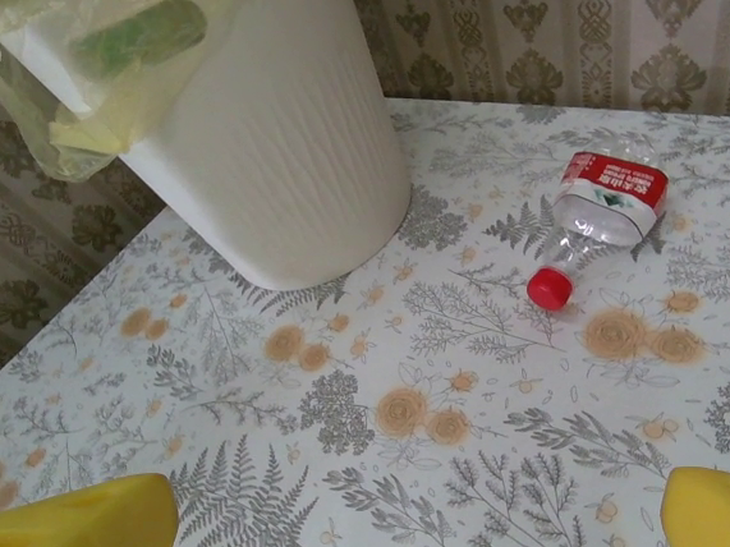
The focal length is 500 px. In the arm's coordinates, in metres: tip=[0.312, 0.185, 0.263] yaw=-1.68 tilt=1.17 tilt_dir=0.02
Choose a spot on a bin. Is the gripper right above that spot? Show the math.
Bin: pixel (281, 154)
Where the gripper would land: below the picture
Gap right in the picture ≈ -0.130 m
Gap up in the picture ≈ 0.308 m
Picture right, in the arm's axes = (cos(yaw), sin(yaw)) = (cos(-1.68), sin(-1.68)) = (-0.109, -0.994)
Picture up, in the arm's axes = (-sin(yaw), cos(yaw)) = (0.994, -0.109)
Move = gap right × picture right + gap up × picture up = -0.130 × (-0.109, -0.994) + 0.308 × (0.994, -0.109) = (0.320, 0.096) m
Goal = tip + move = (0.312, 0.185) + (0.320, 0.096) = (0.632, 0.281) m
Length of the move = √(0.320² + 0.096²) = 0.334 m
Lined up (within 0.02 m)? 0.334 ≥ 0.02, so no
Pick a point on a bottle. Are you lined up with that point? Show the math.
Bottle: pixel (601, 211)
Where the gripper would land: below the picture
Gap right in the picture ≈ 0.096 m
Gap up in the picture ≈ 0.278 m
Picture right, in the arm's axes = (cos(yaw), sin(yaw)) = (cos(-1.68), sin(-1.68)) = (-0.109, -0.994)
Picture up, in the arm's axes = (-sin(yaw), cos(yaw)) = (0.994, -0.109)
Move = gap right × picture right + gap up × picture up = 0.096 × (-0.109, -0.994) + 0.278 × (0.994, -0.109) = (0.266, -0.126) m
Goal = tip + move = (0.312, 0.185) + (0.266, -0.126) = (0.578, 0.059) m
Length of the move = √(0.266² + (-0.126)²) = 0.294 m
Lined up (within 0.02 m)? 0.294 ≥ 0.02, so no
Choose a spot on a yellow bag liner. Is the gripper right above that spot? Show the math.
Yellow bag liner: pixel (77, 91)
Where the gripper would land: below the picture
Gap right in the picture ≈ -0.228 m
Gap up in the picture ≈ 0.291 m
Picture right, in the arm's axes = (cos(yaw), sin(yaw)) = (cos(-1.68), sin(-1.68)) = (-0.109, -0.994)
Picture up, in the arm's axes = (-sin(yaw), cos(yaw)) = (0.994, -0.109)
Move = gap right × picture right + gap up × picture up = -0.228 × (-0.109, -0.994) + 0.291 × (0.994, -0.109) = (0.314, 0.195) m
Goal = tip + move = (0.312, 0.185) + (0.314, 0.195) = (0.626, 0.380) m
Length of the move = √(0.314² + 0.195²) = 0.370 m
Lined up (within 0.02 m)? 0.370 ≥ 0.02, so no
